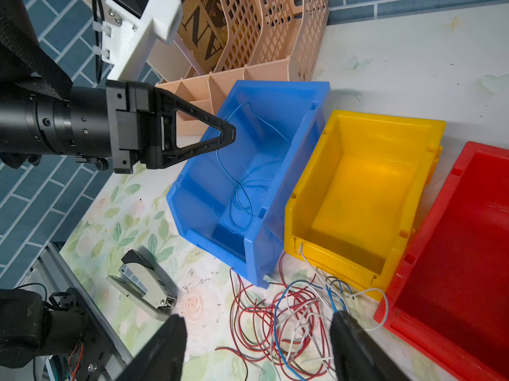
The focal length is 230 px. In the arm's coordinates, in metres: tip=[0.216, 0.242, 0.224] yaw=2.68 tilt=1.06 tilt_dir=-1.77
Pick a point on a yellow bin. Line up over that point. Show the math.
Yellow bin: pixel (386, 119)
Where the gripper would land: (329, 332)
Offset right in the picture ≈ 0.106 m
Offset up in the picture ≈ 0.197 m
Picture right, in the arm's axes = (cos(yaw), sin(yaw)) = (cos(2.68), sin(2.68)) = (-0.895, 0.445)
Picture up, in the arm's axes = (-sin(yaw), cos(yaw)) = (-0.445, -0.895)
Move = offset right × picture right + offset up × picture up = 0.106 × (-0.895, 0.445) + 0.197 × (-0.445, -0.895) = (-0.183, -0.129) m
Target = tip + move = (0.216, 0.242) + (-0.183, -0.129) = (0.033, 0.113) m
Distance to move = √((-0.183)² + (-0.129)²) = 0.224 m
Lined up before moving (within 0.02 m)? 0.224 ≥ 0.02, so no
